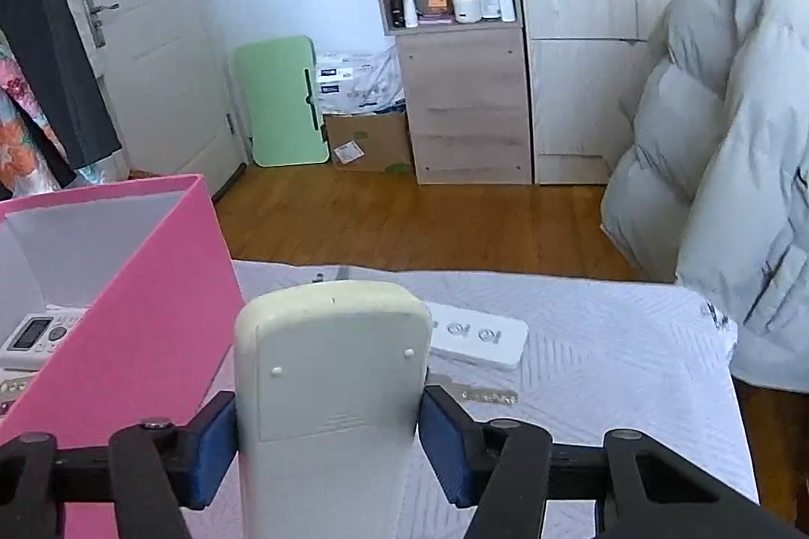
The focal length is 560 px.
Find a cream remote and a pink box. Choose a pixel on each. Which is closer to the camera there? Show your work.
Cream remote: at (332, 401), depth ≈ 11.9 cm
Pink box: at (127, 349), depth ≈ 25.0 cm
Compare the depths: 11.9 < 25.0
Answer: cream remote
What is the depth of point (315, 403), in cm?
11.8
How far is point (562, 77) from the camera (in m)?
1.68
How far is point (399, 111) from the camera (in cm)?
208.9
